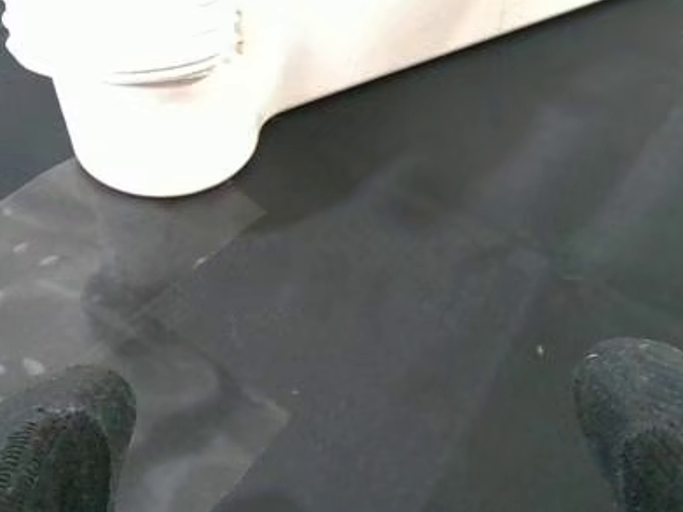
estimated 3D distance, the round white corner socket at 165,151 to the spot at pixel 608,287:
13.2 cm
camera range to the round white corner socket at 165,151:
20.3 cm
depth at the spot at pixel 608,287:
20.8 cm
